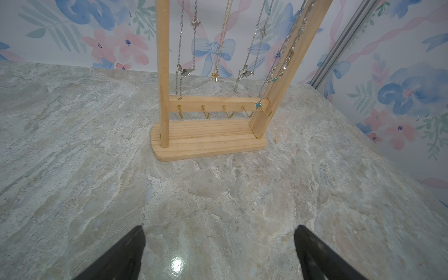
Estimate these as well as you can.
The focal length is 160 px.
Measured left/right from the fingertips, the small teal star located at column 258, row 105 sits 7.5 cm to the right.
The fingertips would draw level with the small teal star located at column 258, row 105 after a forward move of 24.4 cm.
